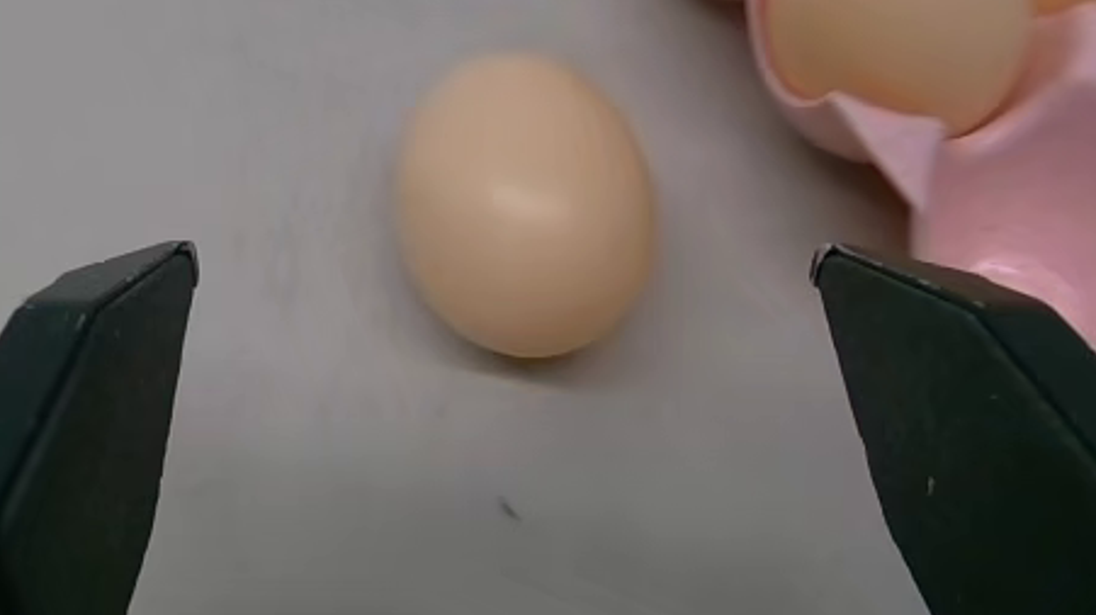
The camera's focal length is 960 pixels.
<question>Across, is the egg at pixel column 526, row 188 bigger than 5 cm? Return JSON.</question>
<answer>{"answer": false}</answer>
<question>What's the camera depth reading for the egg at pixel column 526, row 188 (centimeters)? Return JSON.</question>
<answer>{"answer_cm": 13.3}</answer>
